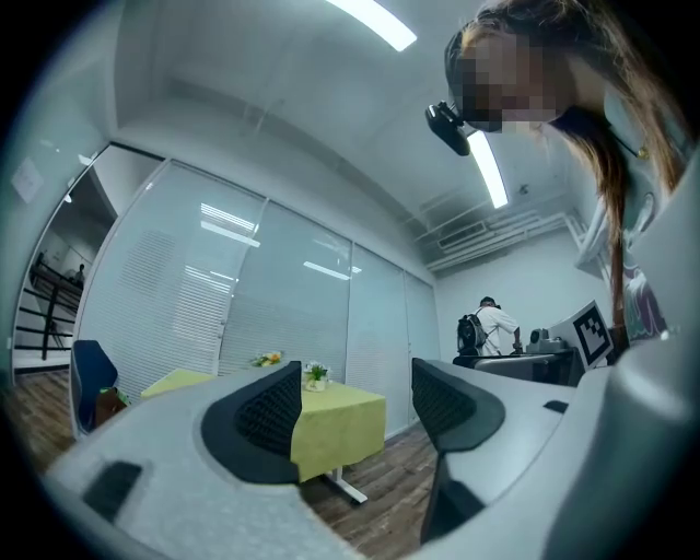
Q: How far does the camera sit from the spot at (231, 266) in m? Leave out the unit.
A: 1.10
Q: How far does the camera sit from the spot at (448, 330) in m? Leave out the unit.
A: 2.82
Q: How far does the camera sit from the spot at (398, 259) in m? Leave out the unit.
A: 2.67
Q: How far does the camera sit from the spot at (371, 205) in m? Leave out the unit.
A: 2.63
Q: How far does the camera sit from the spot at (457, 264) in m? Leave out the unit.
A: 3.23
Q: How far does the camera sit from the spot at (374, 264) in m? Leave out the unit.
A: 2.25
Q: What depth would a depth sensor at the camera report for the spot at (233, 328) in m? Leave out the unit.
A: 1.00
